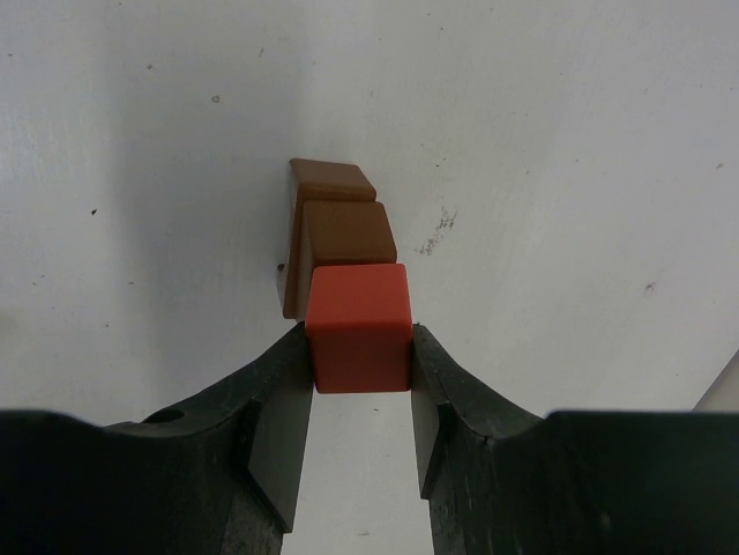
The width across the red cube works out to 3 centimeters.
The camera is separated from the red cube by 13 centimeters.
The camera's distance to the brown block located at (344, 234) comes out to 16 centimeters.
